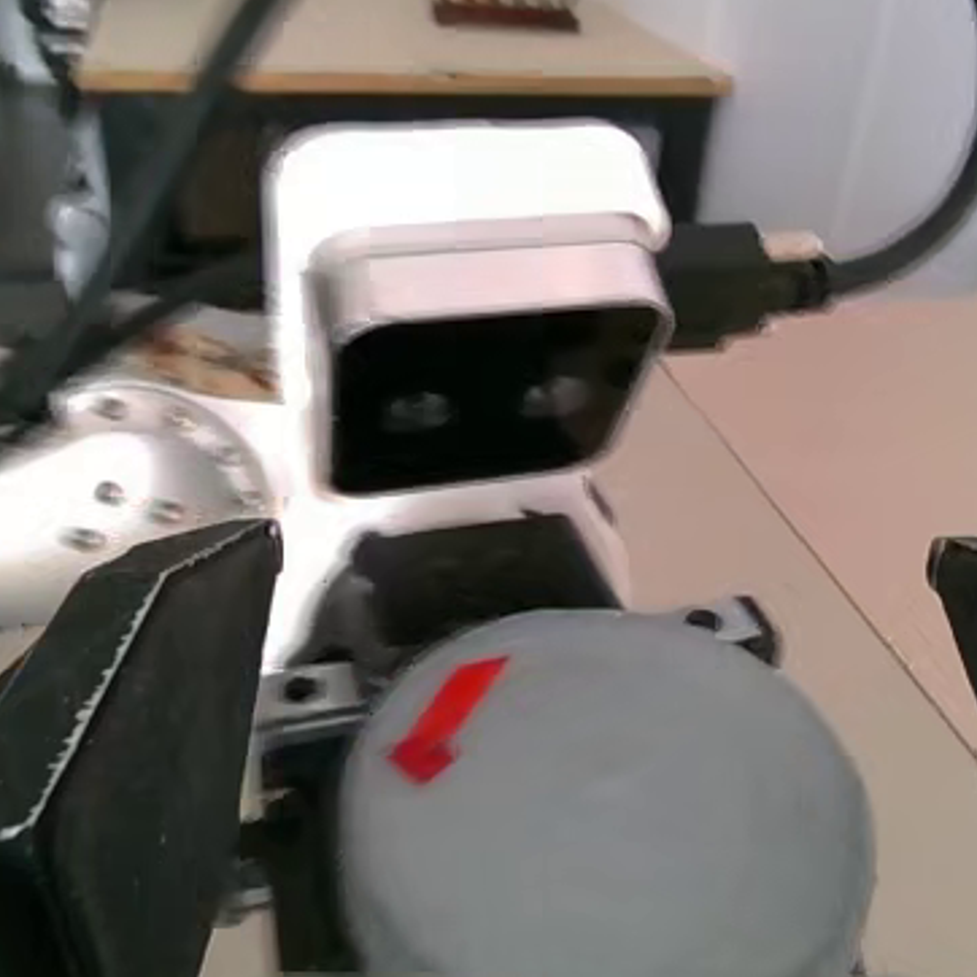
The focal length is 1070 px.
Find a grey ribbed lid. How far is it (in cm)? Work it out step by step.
Location: (640, 843)
Endpoints: (344, 840), (870, 840)
Size in pixels = 870 - 344 = 526 px
True size ≈ 4.9 cm
Depth = focal length * true size / size in pixels = 1070 * 4.9 / 526 = 10.0 cm
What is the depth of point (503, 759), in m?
0.103
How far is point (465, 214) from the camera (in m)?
0.128
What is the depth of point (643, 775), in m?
0.101
